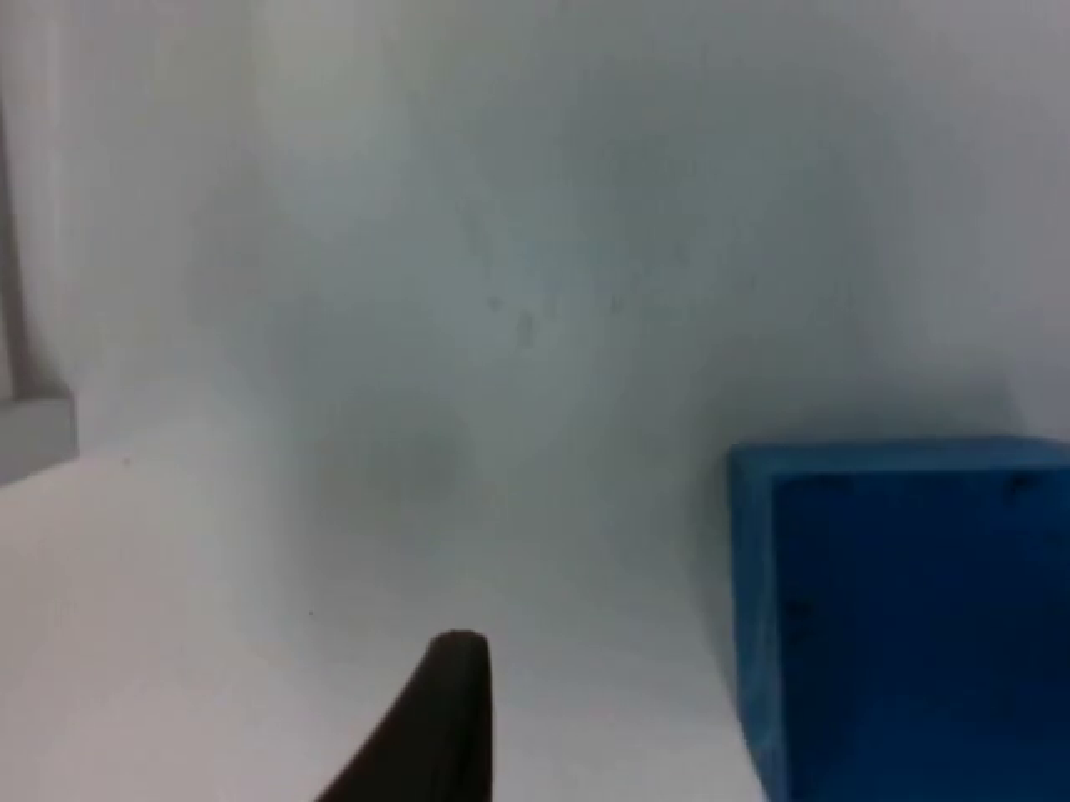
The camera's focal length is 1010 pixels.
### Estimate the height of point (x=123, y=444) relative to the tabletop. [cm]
0.0

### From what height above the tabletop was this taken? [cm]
18.9

